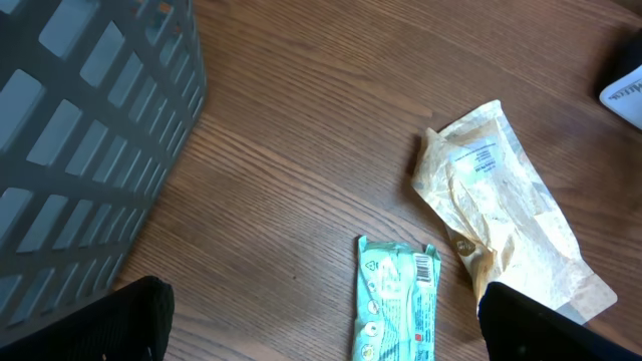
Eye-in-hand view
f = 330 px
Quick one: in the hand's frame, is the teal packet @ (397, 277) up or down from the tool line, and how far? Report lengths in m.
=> down by 0.14
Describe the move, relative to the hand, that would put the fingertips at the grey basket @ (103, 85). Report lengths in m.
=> left by 0.10, up by 0.05, forward by 0.08
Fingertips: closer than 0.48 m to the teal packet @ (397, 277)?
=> Yes
